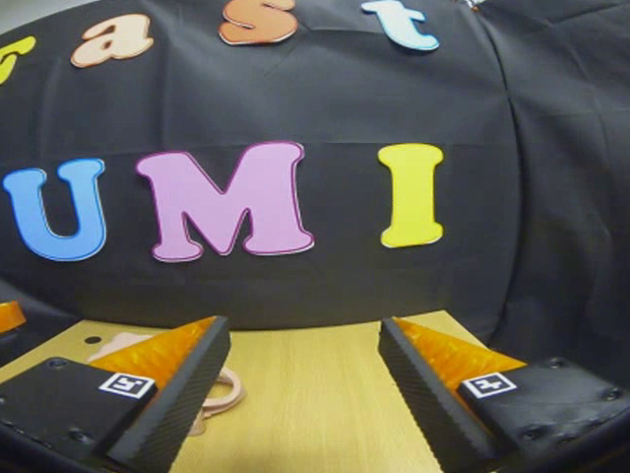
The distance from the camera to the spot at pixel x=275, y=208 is 60 cm.
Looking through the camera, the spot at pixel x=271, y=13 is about 49 cm away.
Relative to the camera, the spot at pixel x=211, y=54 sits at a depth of 50 cm.
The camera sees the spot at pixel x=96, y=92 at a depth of 46 cm.
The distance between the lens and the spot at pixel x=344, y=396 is 42 cm.
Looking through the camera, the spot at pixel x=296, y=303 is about 66 cm away.
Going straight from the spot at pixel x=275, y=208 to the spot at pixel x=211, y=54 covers 42 cm.
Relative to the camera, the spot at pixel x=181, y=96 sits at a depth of 51 cm.
